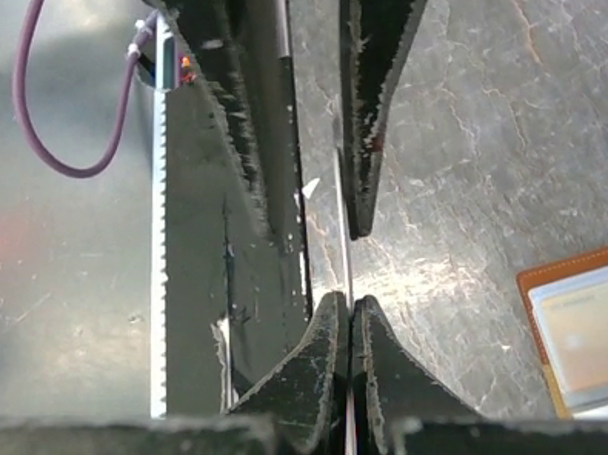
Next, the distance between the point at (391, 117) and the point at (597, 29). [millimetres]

153 mm

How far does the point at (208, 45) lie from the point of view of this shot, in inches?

4.0 in

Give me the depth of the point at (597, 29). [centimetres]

39.5 cm

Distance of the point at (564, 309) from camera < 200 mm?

no

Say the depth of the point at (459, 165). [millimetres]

407 mm

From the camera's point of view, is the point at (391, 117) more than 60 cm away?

no

